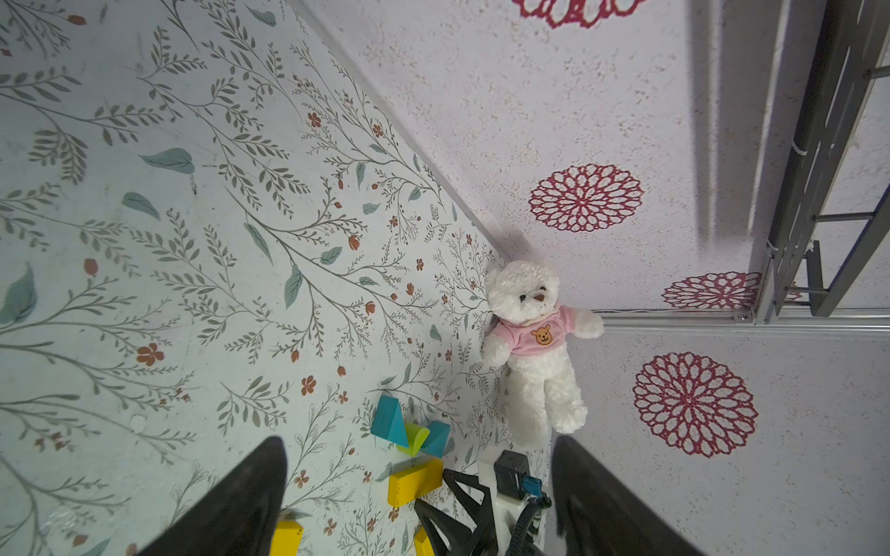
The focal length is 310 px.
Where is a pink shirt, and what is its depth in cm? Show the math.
Position in the image: (536, 338)
Endpoints: (505, 340), (574, 325)
Apparent span = √((574 − 505)² + (340 − 325)²) = 71 px
Actual span ≈ 13.5 cm
Depth = focal length × actual span ÷ apparent span = 310 × 13.5 ÷ 71 = 58.9 cm
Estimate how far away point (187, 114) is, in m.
0.251
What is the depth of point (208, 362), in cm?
24.7
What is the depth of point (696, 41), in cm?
30.6
